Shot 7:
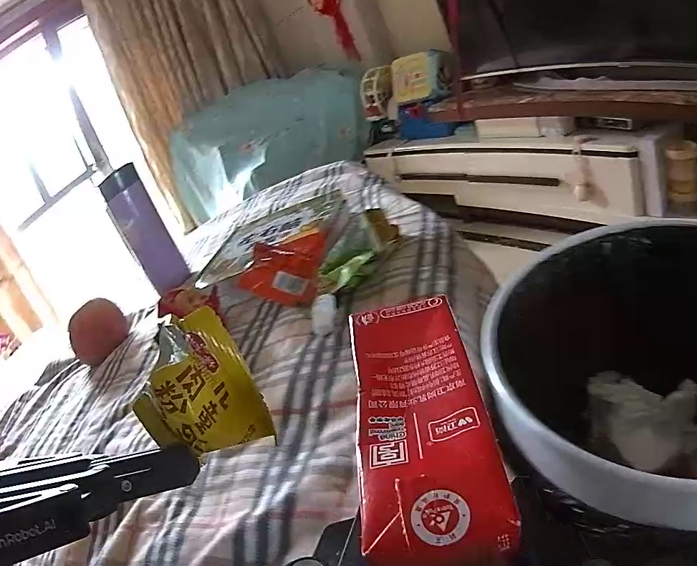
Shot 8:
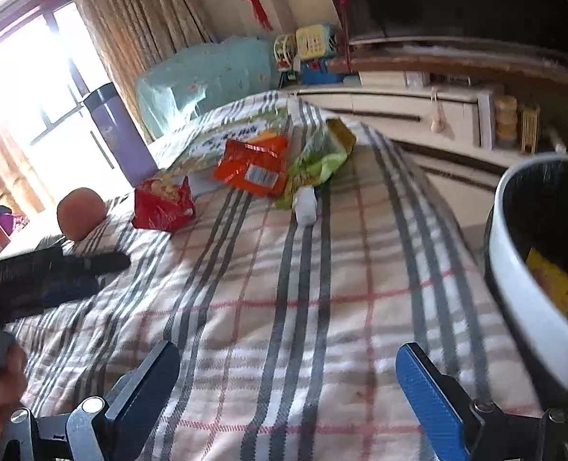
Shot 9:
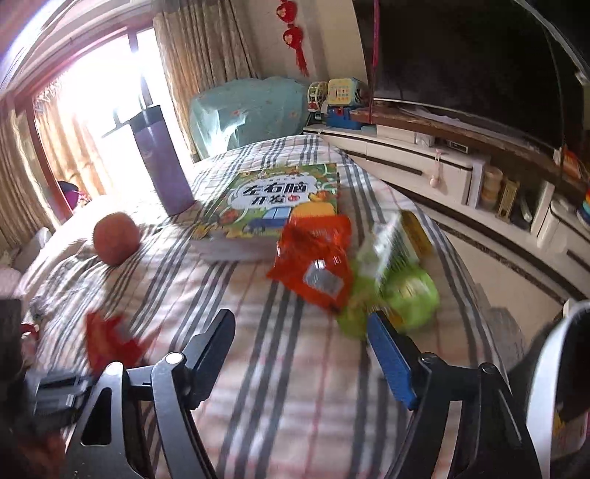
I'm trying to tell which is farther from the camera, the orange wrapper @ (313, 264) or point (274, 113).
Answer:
point (274, 113)
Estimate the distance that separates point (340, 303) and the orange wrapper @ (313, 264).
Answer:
around 1.4 inches
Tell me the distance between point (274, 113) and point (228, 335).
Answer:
around 64.1 inches
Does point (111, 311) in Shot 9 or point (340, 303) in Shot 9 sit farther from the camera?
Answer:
point (111, 311) in Shot 9
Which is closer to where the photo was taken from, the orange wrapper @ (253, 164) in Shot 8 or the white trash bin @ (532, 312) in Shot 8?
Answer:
the white trash bin
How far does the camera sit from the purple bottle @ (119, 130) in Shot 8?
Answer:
around 16.9 inches
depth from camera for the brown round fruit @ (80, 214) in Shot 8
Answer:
around 15.5 inches
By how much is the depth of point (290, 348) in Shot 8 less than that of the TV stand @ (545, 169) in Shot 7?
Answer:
39.2 inches
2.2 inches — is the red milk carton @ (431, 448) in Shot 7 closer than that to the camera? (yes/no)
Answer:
no
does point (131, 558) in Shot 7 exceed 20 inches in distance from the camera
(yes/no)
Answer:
no
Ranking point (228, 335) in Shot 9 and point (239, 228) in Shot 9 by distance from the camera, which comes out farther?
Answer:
point (239, 228) in Shot 9
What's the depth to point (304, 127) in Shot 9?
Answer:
around 57.8 inches
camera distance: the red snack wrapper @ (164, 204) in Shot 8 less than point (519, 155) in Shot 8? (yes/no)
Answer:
yes
